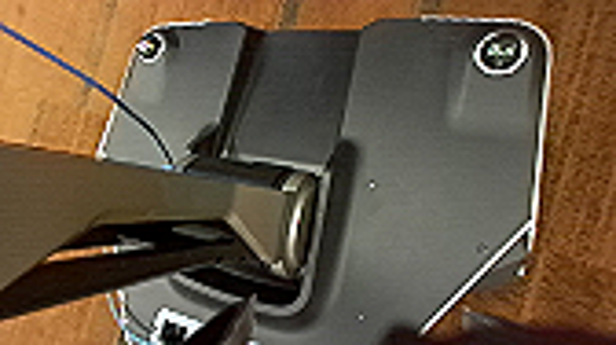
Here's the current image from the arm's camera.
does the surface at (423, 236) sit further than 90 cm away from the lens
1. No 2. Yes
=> 1
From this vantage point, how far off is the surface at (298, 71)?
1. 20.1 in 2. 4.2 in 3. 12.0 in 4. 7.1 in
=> 1
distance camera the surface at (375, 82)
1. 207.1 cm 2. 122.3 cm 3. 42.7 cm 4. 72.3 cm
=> 3
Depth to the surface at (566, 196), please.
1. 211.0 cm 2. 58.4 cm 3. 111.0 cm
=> 2
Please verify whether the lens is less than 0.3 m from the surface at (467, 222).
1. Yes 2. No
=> 2
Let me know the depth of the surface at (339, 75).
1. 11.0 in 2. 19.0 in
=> 2
